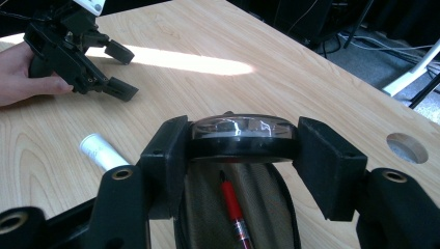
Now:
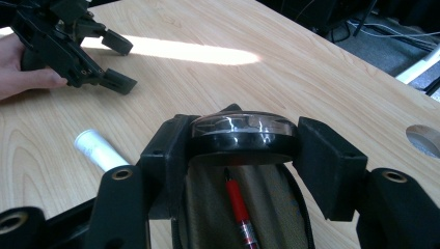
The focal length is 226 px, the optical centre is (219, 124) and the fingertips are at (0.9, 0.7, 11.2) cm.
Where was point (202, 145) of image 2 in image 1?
[202, 148]
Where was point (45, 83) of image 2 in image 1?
[51, 90]
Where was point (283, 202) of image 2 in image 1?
[274, 202]
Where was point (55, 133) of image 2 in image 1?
[60, 137]
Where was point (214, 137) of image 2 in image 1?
[213, 140]
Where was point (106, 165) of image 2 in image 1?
[109, 167]
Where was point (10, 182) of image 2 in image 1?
[18, 182]
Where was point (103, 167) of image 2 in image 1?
[106, 169]
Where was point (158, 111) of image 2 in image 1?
[158, 117]
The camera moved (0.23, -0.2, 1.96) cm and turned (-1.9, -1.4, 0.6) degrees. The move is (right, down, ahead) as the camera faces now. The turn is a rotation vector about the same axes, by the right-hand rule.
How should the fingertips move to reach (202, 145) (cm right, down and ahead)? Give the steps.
In image 1: (202, 148)
Lens distortion: small
Corrected for the turn = (202, 148) rotated by (1.9, 1.4, -0.6) degrees = (208, 141)
Disparity in x = 208 - 202 = 6 px, too small to triangulate
Depth by eye ~ 8.8 cm
Right of the camera = (x - centre x) * depth / focal length = (202 - 219) * 8.8 / 226 = -0.7 cm
Down from the camera = (y - centre y) * depth / focal length = (145 - 124) * 8.8 / 226 = 0.8 cm
From the fingertips = (right, down, depth) - fingertips = (-0.7, 0.8, 8.8) - (0.9, 0.7, 11.2) = (-1.6, 0.1, -2.4) cm
Is that point where the fingertips would close? yes
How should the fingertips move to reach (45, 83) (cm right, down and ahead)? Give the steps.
In image 1: (51, 90)
Lens distortion: small, but there's too little parallax to triangulate reliably
Depth by eye ~ 26.0 cm
Right of the camera ~ -20.3 cm
Down from the camera ~ -4.7 cm
From the fingertips = (right, down, depth) - fingertips = (-20.3, -4.7, 26.0) - (0.9, 0.7, 11.2) = (-21.2, -5.4, 14.8) cm
Is that point where the fingertips would close? no
